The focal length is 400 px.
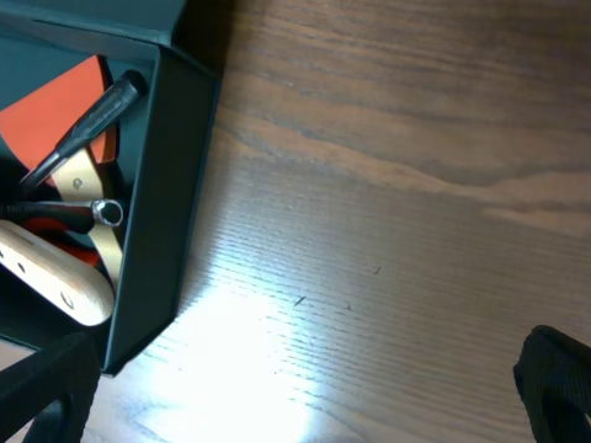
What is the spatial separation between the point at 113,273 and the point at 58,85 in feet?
0.452

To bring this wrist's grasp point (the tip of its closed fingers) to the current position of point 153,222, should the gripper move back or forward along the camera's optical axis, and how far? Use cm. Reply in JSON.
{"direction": "forward", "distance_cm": 13.2}

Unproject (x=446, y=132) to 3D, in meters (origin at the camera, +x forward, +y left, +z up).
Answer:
(0.253, -0.094, 0.056)

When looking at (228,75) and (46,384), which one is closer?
(46,384)

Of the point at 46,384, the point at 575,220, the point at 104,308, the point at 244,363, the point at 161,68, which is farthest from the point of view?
the point at 244,363

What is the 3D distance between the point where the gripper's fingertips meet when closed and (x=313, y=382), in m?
0.212

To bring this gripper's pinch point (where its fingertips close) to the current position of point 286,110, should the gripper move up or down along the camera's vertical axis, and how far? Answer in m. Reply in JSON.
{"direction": "up", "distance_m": 0.108}

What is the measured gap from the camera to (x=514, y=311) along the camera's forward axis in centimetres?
26.3

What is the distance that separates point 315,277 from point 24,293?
211mm

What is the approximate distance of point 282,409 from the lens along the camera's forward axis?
0.974 ft

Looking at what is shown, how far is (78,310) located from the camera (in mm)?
214

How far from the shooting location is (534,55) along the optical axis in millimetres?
240

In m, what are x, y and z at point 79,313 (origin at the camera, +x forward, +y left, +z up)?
(0.214, 0.118, -0.050)

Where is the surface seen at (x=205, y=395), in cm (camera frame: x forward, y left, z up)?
(30.4, 7.0, -13.4)

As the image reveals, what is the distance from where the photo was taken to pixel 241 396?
0.984 feet

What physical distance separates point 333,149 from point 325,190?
0.089 feet

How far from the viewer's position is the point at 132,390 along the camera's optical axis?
0.313m

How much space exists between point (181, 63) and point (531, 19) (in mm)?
204

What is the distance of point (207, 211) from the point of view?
0.283m

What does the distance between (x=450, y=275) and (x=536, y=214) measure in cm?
6.4

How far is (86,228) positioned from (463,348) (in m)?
0.267

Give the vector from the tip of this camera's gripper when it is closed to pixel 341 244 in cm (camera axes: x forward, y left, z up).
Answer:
(17.8, -3.4, 1.9)

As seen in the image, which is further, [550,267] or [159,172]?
[550,267]

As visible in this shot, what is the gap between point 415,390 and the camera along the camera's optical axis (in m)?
0.280

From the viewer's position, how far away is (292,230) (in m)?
0.276

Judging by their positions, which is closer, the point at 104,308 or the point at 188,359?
the point at 104,308

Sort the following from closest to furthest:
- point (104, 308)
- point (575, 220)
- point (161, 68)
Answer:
point (161, 68), point (104, 308), point (575, 220)
